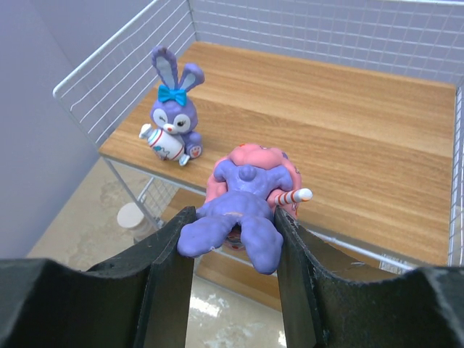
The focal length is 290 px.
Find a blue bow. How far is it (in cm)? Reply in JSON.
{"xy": [167, 94], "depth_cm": 20.4}
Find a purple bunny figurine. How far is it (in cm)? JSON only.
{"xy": [172, 112], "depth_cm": 21.2}
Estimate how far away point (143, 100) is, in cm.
29.8
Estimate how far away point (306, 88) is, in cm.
28.5
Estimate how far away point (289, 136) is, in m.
0.25
